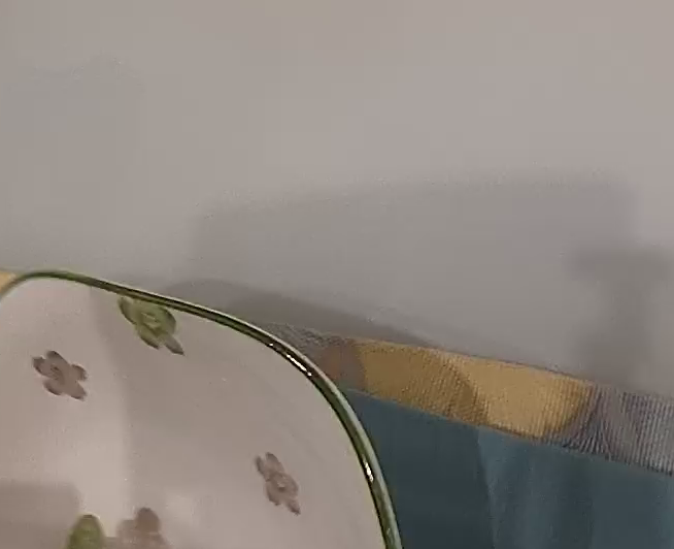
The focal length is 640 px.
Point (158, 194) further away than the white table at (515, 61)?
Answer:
Yes.
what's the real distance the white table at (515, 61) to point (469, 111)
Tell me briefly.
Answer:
approx 16 millimetres
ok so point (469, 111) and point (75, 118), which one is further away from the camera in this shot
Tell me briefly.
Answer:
It would be point (75, 118).
